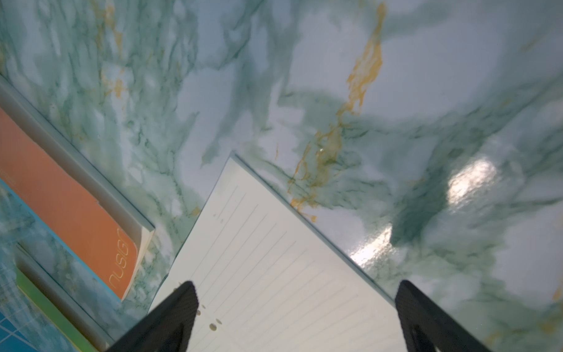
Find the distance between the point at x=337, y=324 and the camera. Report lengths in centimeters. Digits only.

14.0

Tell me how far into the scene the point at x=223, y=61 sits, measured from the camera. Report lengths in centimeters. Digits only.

11.3

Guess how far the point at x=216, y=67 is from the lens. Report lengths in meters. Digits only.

0.116

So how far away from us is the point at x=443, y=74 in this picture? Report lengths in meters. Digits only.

0.082

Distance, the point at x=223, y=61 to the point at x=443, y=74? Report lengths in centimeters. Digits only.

10.4

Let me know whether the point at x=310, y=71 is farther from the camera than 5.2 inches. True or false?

false

